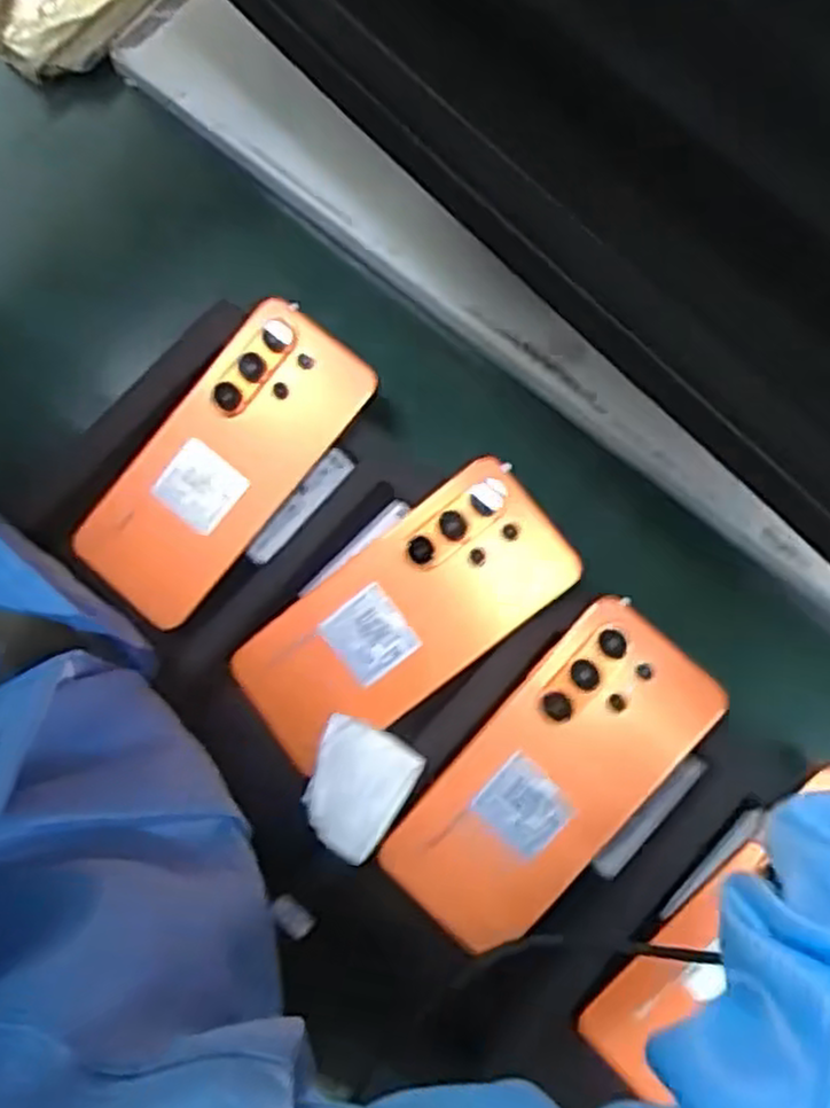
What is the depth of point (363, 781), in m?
0.399
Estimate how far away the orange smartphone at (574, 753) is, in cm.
40.6
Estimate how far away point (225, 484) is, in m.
0.433
